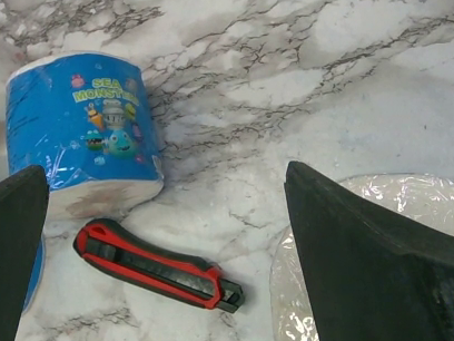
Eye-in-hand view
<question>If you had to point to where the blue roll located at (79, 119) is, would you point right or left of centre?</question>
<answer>Left</answer>
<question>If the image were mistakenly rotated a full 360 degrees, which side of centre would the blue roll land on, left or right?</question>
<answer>Left</answer>
